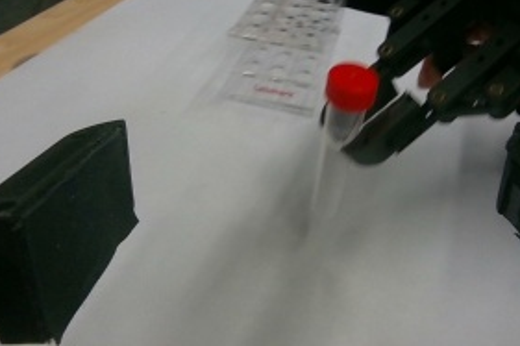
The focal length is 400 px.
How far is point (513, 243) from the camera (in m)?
0.28
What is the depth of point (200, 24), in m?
0.48
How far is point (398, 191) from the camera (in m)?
0.31
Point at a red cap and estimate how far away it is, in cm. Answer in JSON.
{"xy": [352, 80], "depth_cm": 16.6}
